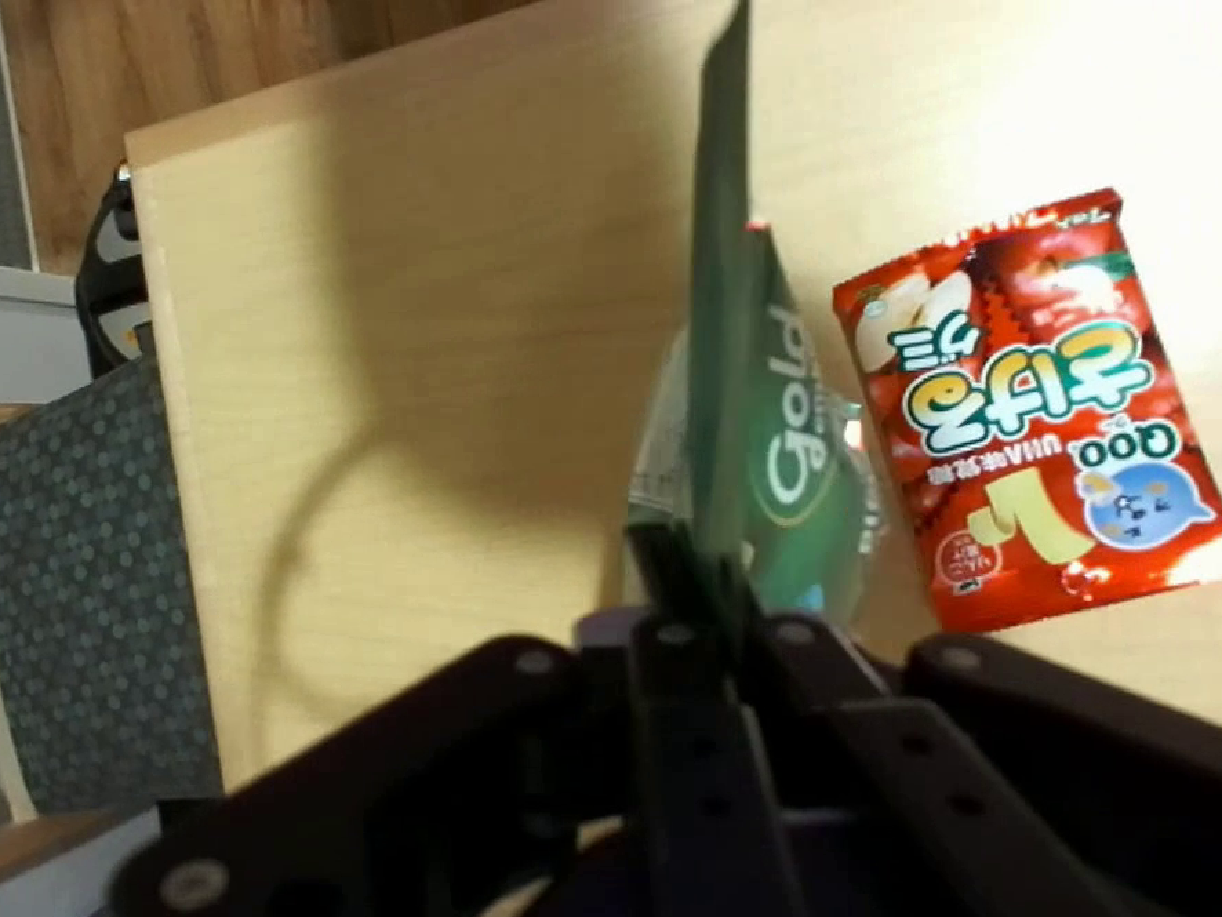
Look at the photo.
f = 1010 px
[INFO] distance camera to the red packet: 14.3 inches
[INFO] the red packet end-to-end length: 5.7 inches
